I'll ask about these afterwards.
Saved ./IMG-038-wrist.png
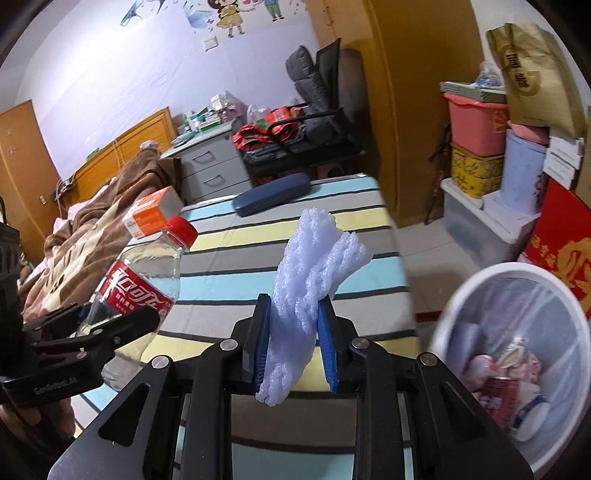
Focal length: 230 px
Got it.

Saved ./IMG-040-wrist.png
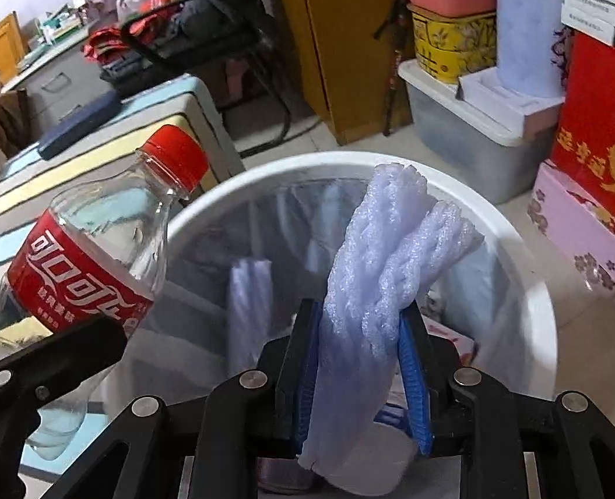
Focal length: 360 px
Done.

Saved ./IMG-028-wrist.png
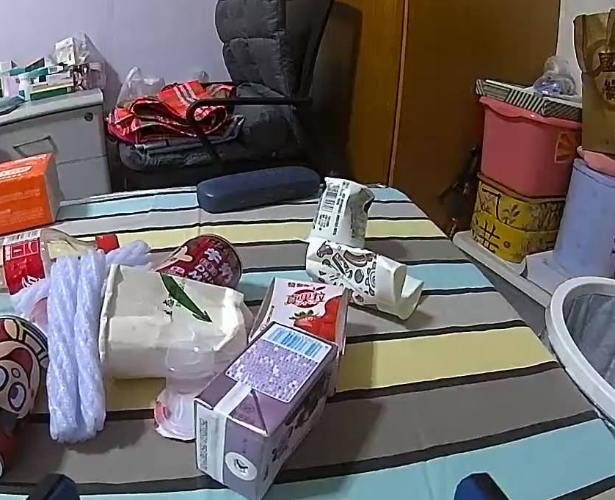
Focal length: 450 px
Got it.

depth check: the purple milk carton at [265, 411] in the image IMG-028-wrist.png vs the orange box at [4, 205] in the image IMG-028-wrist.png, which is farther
The orange box.
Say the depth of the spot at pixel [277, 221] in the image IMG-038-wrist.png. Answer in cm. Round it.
36 cm.
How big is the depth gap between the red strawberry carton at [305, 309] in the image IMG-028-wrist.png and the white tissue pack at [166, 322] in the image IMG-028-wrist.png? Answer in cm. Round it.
4 cm.
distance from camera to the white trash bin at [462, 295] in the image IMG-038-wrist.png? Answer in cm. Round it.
17 cm.
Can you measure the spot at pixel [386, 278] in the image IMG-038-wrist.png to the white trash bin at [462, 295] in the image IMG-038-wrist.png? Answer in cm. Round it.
9 cm.
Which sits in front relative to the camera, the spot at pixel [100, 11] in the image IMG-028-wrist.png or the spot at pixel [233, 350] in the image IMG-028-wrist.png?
The spot at pixel [233, 350] in the image IMG-028-wrist.png.
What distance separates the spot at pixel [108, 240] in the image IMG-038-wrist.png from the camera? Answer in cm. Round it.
66 cm.
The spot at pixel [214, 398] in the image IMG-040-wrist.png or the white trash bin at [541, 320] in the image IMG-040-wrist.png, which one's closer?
The spot at pixel [214, 398] in the image IMG-040-wrist.png.
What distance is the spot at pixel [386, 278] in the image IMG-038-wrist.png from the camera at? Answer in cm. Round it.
23 cm.
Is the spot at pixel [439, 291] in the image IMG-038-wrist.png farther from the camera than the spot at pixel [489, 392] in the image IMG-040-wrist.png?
Yes.
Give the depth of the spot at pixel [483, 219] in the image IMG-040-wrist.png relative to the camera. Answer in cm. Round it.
17 cm.
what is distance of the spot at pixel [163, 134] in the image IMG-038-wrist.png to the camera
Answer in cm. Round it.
118 cm.
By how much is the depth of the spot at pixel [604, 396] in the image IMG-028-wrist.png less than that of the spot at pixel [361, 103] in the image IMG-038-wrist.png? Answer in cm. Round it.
58 cm.
